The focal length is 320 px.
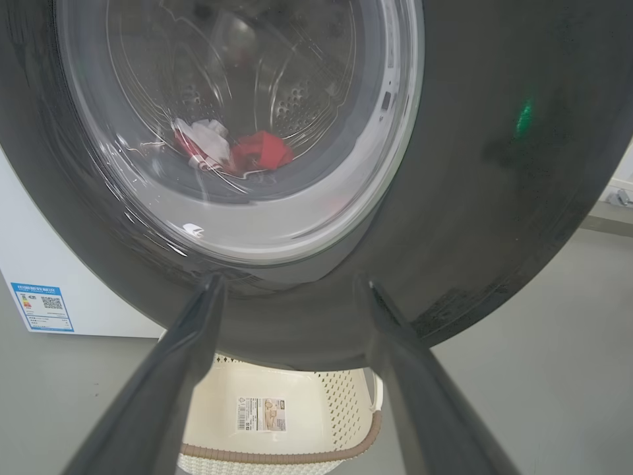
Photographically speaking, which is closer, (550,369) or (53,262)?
(53,262)

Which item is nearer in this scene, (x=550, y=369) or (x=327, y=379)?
(x=327, y=379)

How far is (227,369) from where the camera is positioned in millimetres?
549

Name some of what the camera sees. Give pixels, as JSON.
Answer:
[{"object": "clothes", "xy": [256, 152]}, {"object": "door glass", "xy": [236, 132]}]

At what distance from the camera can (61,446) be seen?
39.7 cm

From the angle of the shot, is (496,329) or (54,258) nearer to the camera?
(54,258)

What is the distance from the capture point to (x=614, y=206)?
4.942 ft

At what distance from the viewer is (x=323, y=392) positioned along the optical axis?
554mm

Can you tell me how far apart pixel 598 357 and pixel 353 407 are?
72.1 centimetres

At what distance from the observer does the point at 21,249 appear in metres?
0.387

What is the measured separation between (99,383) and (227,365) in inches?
7.90

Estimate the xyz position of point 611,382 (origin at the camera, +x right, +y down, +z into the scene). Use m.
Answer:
(0.667, 0.329, 0.758)

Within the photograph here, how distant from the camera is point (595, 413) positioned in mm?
679

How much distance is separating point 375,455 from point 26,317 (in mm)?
593

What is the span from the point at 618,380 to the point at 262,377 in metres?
0.821

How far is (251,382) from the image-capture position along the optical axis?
541 mm

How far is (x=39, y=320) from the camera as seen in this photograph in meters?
0.474

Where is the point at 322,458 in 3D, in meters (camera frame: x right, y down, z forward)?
(0.006, 0.237, 0.347)
